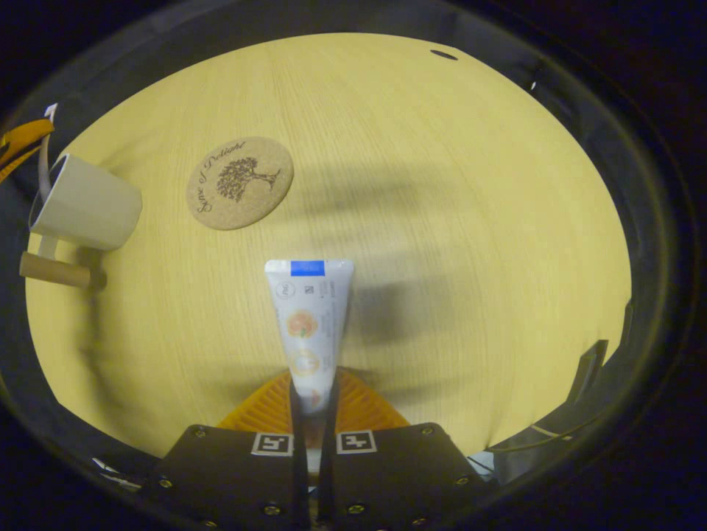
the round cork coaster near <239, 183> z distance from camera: 14.1 cm
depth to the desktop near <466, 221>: 15.0 cm
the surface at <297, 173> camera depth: 14.9 cm
